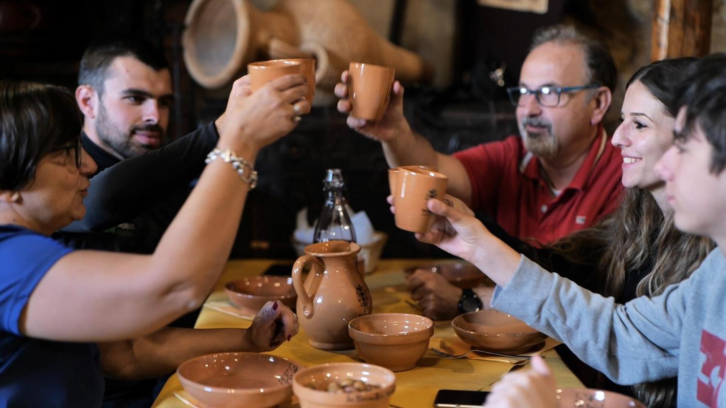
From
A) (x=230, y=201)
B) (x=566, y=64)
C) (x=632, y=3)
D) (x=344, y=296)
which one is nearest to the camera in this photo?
(x=230, y=201)

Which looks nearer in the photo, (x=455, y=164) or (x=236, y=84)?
(x=236, y=84)

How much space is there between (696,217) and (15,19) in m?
2.91

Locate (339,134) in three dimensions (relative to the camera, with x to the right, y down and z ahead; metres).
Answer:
(-0.11, -0.33, 3.41)

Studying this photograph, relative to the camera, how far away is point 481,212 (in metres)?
3.09

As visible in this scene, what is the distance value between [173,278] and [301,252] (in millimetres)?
1488

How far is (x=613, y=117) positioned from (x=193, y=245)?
299 centimetres

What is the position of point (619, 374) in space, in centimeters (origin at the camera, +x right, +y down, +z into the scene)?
(54, 36, 154)

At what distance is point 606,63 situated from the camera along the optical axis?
2662 mm

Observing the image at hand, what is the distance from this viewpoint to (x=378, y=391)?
1189mm

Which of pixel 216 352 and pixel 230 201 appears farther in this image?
pixel 216 352

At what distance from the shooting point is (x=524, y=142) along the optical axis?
2.68 metres

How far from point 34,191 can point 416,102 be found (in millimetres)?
2297

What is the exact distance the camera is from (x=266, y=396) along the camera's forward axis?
127 cm

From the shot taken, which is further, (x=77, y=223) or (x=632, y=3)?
(x=632, y=3)

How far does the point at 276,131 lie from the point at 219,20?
2.35 metres

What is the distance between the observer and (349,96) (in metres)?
1.77

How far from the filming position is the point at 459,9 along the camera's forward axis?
395cm

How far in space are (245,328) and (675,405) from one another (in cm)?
99

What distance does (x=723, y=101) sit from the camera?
118 centimetres

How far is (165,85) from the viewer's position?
2623 millimetres

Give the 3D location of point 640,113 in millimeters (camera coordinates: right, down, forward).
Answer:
(700, -228, 1830)

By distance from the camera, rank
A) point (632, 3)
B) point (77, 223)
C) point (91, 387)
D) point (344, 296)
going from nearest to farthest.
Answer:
1. point (91, 387)
2. point (344, 296)
3. point (77, 223)
4. point (632, 3)
